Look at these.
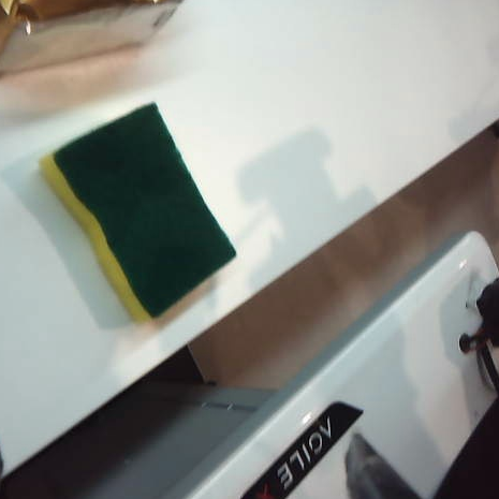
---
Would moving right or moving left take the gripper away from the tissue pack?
right

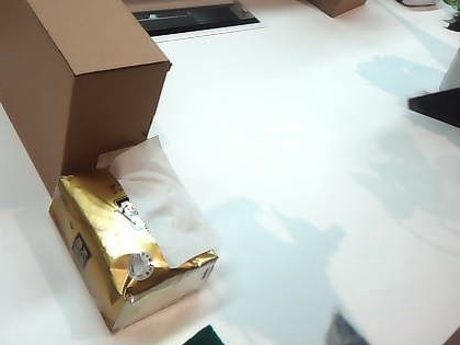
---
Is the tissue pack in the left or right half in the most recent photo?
left

